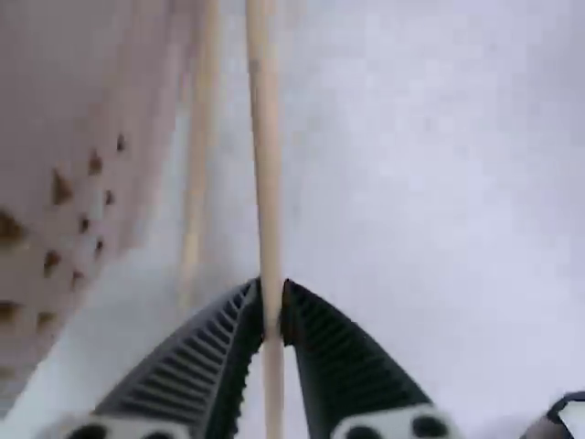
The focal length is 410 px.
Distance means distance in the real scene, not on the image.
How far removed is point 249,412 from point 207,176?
4.62 inches

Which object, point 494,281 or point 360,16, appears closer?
point 360,16

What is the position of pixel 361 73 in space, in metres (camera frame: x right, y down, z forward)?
(0.022, -0.047, 0.131)

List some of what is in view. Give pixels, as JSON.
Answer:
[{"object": "beige basket", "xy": [64, 155]}, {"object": "wooden chopstick", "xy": [263, 165]}]

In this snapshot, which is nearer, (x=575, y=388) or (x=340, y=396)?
(x=340, y=396)

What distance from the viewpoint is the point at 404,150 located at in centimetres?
14.2

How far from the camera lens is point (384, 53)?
0.129m

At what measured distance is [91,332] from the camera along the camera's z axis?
171 mm

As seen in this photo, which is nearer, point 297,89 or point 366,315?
point 297,89

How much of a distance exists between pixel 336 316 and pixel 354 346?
12 mm

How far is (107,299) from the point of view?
164 mm

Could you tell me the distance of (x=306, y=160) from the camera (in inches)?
5.59

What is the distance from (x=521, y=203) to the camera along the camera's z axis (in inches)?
6.03

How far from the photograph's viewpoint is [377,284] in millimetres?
166

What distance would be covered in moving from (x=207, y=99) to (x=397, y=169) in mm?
69

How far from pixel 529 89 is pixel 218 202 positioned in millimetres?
111

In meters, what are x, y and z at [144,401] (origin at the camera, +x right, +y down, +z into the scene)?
(-0.029, 0.035, 0.081)

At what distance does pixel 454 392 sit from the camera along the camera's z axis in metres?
0.195
